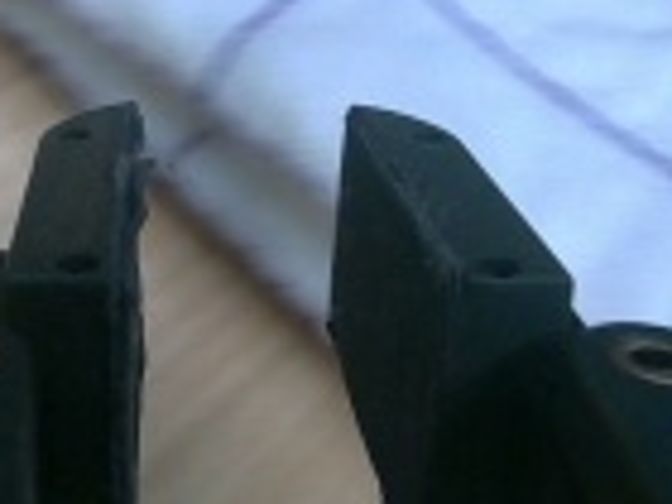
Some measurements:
(1) How much distance lies between the cloth at pixel column 544, row 64 and pixel column 338, row 103, point to point?
Solution: 3.9 centimetres
(2) How far away from the viewer does pixel column 338, row 103 sit?
Solution: 14.7 centimetres
(3) Find the distance between the cloth at pixel column 544, row 64 and the camera.
Solution: 16.9 centimetres
